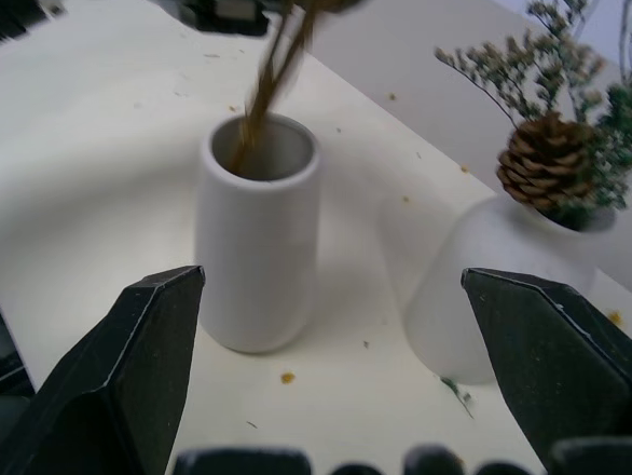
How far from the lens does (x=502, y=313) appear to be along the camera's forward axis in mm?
90

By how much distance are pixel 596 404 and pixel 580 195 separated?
0.145 m

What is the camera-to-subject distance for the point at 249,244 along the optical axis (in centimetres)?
20.8

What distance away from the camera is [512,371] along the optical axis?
8.6 centimetres

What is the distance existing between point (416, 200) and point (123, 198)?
26.9 cm

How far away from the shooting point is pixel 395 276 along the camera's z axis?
1.156 ft

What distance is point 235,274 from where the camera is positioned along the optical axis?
0.742 ft

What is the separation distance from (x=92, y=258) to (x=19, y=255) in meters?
0.050

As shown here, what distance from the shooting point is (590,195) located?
18.3 centimetres

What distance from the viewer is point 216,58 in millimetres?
507

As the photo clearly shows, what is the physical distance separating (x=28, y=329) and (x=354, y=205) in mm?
272

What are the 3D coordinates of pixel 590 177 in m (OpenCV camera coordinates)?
(0.113, -0.025, 0.177)

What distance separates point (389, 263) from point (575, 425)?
0.292 metres

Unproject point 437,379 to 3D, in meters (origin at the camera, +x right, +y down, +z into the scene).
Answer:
(0.085, 0.100, 0.302)

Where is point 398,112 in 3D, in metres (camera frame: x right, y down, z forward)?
(0.098, -0.148, 0.511)

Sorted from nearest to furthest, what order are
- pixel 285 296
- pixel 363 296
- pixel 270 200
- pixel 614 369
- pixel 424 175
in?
1. pixel 614 369
2. pixel 270 200
3. pixel 285 296
4. pixel 363 296
5. pixel 424 175

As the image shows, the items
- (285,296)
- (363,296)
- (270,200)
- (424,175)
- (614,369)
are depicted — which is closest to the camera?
(614,369)

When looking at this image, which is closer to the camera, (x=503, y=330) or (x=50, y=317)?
(x=503, y=330)

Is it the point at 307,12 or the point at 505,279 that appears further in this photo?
the point at 307,12

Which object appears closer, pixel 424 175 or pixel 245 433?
pixel 245 433

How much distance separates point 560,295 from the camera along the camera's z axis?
7.6cm

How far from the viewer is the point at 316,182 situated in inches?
8.14

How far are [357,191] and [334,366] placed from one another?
180 millimetres
